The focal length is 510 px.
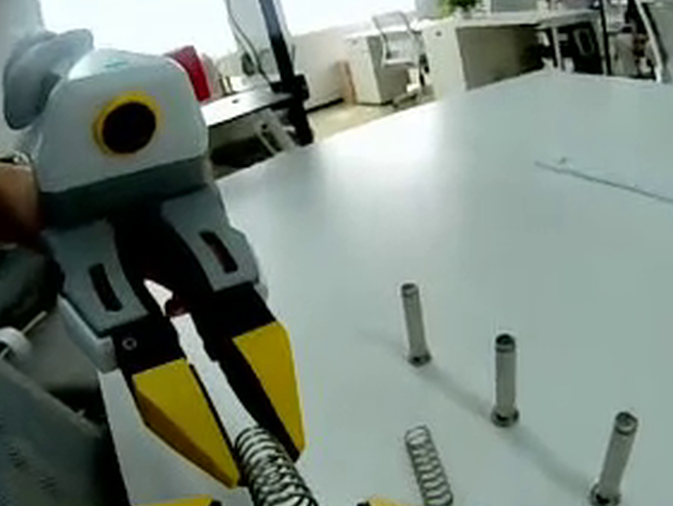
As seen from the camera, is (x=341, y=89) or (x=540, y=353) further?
(x=341, y=89)

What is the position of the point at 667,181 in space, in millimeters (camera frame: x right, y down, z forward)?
(388, -83, 500)

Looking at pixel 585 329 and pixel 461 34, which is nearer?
pixel 585 329

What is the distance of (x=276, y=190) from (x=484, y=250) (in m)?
0.38

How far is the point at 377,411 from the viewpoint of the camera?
31.1cm

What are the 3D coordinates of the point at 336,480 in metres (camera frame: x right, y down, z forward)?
(0.003, 0.127, 0.266)

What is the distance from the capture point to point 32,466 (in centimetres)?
25.6

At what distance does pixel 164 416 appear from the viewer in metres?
0.15

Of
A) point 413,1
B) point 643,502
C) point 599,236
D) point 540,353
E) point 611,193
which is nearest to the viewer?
point 643,502

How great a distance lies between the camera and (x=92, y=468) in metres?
0.30

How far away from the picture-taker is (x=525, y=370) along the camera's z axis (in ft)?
1.02

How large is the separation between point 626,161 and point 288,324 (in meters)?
0.47

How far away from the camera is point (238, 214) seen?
0.69 meters

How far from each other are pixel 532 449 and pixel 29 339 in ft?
5.17

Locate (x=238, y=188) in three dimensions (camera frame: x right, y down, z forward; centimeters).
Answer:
(-15.7, -10.4, 80.4)

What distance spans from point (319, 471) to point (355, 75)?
15.091ft

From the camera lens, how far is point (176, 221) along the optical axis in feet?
0.69

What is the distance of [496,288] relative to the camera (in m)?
0.40

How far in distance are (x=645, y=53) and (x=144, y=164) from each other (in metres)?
3.66

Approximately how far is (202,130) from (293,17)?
458.2cm

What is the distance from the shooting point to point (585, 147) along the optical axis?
25.21 inches

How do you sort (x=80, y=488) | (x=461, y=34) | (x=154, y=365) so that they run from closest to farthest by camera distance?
(x=154, y=365) → (x=80, y=488) → (x=461, y=34)

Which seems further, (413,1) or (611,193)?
(413,1)
